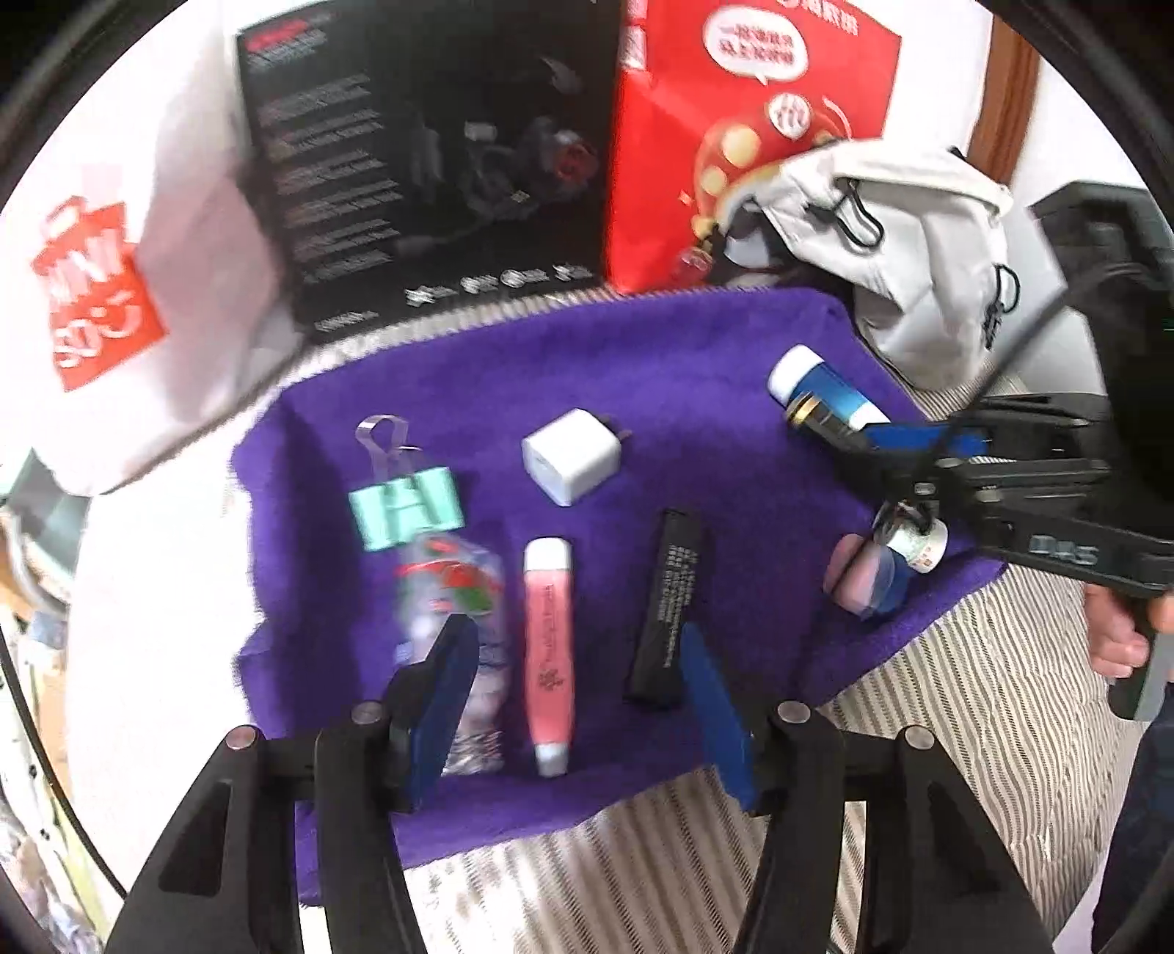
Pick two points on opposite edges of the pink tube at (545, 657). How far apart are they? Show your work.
Real size ≈ 1.6 cm
Opposite edges: (525, 658), (572, 656)
Apparent size = √((572 − 525)² + (658 − 656)²) = 47 px
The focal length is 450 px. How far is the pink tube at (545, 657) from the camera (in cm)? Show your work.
Depth = focal length × real size ÷ apparent size = 450 × 1.6 ÷ 47 = 15.3 cm
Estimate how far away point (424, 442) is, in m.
0.210
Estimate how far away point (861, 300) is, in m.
0.256
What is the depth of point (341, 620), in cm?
15.9
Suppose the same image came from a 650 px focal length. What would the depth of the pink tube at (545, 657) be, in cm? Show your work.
Depth = focal length × real size ÷ apparent size = 650 × 1.6 ÷ 47 = 22.1 cm
